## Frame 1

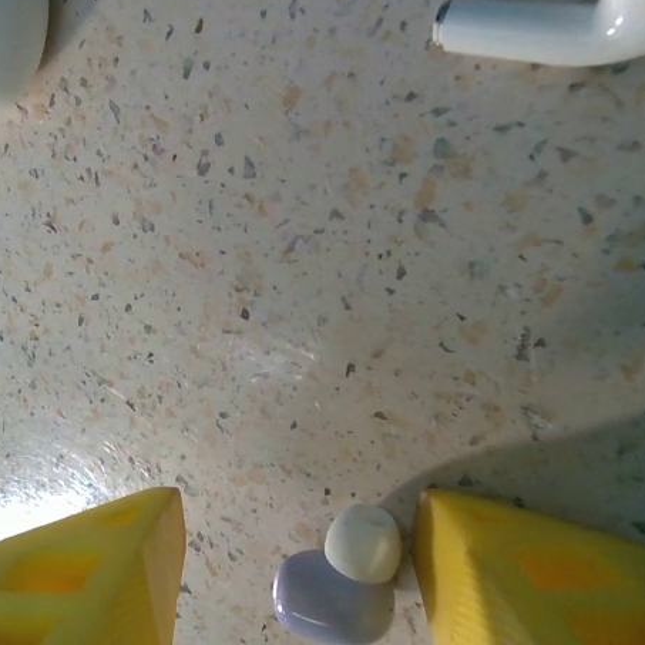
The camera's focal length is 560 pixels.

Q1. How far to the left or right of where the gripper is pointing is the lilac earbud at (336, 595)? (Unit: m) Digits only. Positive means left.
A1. -0.006

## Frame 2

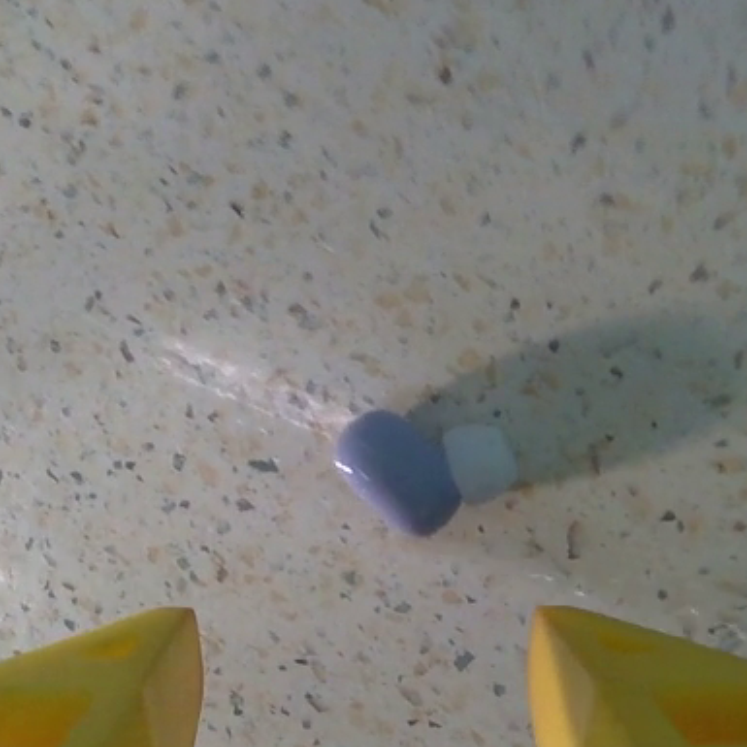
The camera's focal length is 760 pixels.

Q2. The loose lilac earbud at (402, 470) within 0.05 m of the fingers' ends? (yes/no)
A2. yes

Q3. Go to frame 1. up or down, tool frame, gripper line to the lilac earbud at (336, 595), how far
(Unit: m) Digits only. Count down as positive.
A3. +0.010

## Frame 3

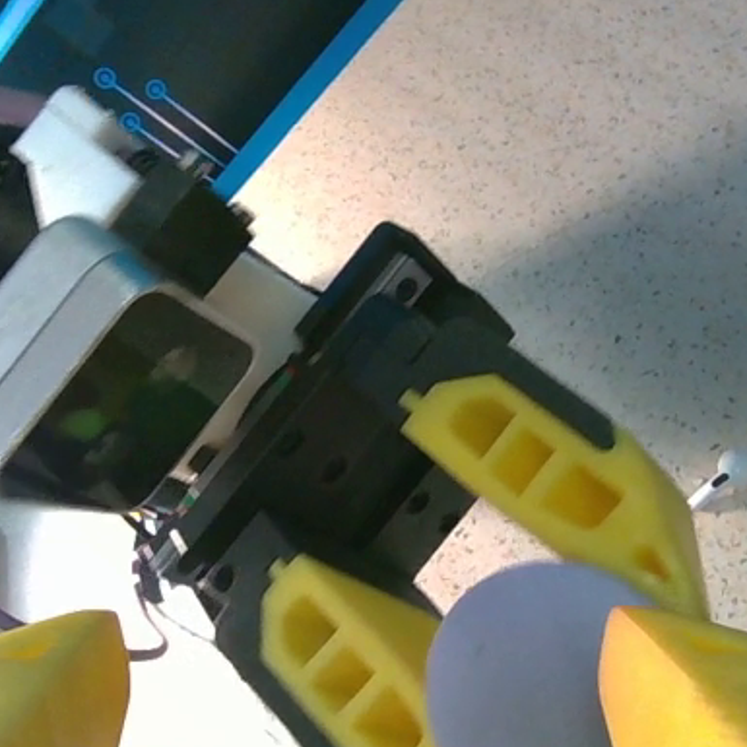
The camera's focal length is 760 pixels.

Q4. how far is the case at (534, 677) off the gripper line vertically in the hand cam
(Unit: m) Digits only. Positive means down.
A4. +0.021

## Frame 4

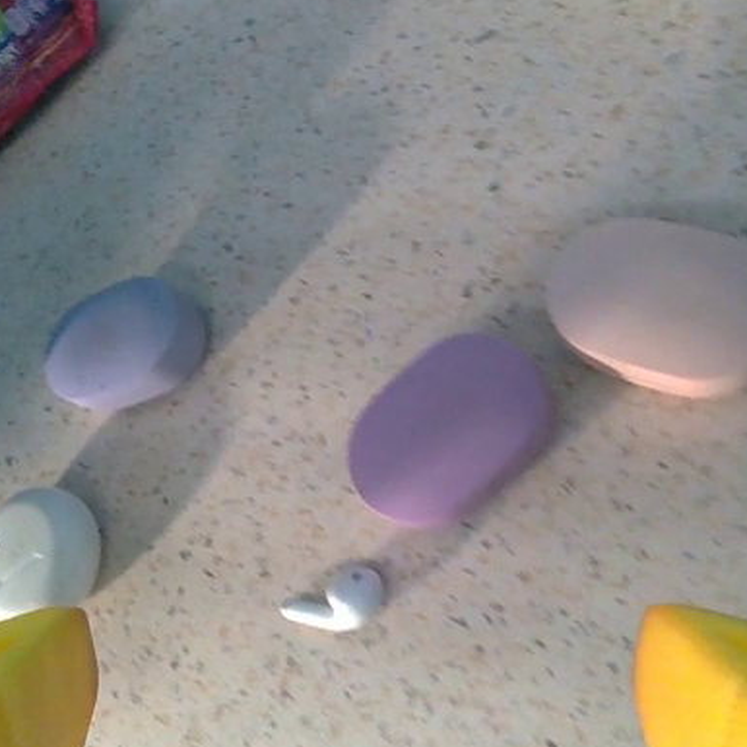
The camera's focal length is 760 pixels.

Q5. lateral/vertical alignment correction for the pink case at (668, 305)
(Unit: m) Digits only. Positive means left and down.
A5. -0.077, -0.002

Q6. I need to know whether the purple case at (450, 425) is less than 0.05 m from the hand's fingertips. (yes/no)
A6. no

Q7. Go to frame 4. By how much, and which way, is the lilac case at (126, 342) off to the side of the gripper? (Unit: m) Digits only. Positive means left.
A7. +0.079

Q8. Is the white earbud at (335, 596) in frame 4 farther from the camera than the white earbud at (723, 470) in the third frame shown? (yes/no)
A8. no

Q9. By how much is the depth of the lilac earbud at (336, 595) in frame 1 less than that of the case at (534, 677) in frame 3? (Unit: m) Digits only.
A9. 0.024

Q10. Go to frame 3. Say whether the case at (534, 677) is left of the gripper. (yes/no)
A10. no

